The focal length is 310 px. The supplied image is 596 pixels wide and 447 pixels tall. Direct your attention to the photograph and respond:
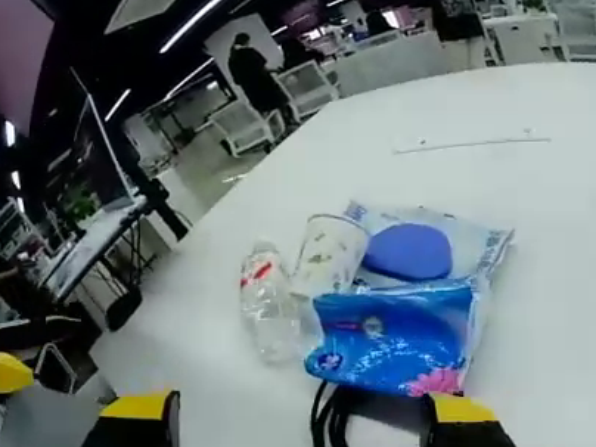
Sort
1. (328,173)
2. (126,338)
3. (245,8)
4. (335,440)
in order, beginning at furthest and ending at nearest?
1. (245,8)
2. (328,173)
3. (126,338)
4. (335,440)

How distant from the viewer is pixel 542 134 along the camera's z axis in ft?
1.240

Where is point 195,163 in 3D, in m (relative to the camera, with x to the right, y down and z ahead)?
(-1.761, -1.079, 5.131)

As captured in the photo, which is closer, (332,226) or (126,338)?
(332,226)

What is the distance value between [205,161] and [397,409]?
17.430 ft

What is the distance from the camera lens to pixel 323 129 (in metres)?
0.910

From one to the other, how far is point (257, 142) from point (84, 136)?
2585mm

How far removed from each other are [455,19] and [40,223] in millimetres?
5004

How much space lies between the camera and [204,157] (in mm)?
5110

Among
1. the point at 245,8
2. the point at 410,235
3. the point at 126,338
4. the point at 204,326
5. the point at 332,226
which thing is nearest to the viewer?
the point at 332,226

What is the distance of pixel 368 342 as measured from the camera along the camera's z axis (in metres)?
0.218

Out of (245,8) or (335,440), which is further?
(245,8)

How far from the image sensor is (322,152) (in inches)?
28.86

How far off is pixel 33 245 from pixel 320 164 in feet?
13.825

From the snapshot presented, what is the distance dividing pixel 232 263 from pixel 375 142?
388 millimetres

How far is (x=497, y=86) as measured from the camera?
0.629m

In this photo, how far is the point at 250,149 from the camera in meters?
3.186

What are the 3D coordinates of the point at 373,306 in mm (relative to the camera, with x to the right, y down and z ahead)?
(58, 62, 225)

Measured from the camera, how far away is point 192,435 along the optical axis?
246 millimetres

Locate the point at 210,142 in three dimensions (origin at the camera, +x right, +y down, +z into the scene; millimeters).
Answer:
(-1496, -1425, 5101)

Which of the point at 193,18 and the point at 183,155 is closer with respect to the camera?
the point at 193,18

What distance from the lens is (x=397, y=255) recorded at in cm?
31.1

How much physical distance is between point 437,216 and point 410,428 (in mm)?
232
